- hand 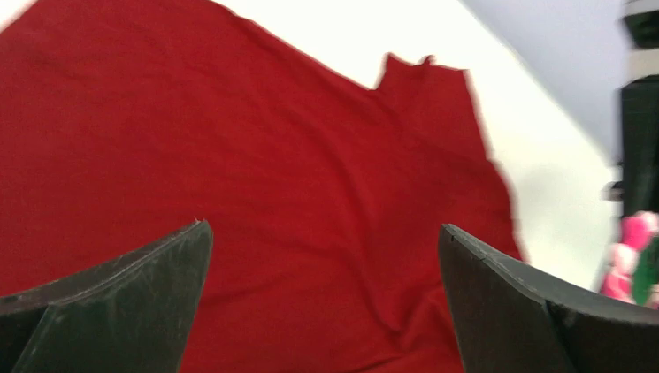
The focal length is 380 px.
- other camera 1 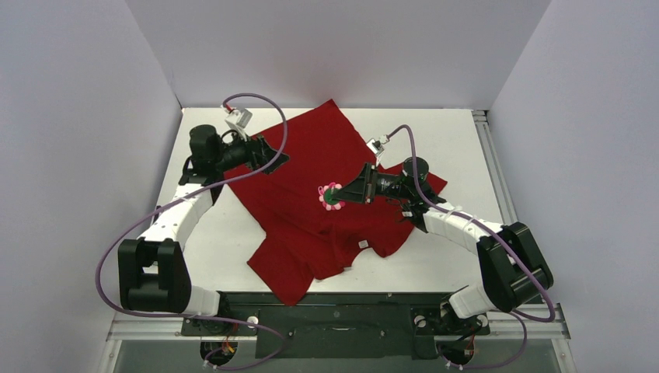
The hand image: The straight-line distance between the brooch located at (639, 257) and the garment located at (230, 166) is 32.9 cm.
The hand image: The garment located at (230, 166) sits 38.5 cm from the camera.
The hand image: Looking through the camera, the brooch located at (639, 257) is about 20.0 cm away.
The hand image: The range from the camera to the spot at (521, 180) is 56.4 cm.
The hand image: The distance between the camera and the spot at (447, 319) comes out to 37.8 cm.
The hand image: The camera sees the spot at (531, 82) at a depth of 69.5 cm.
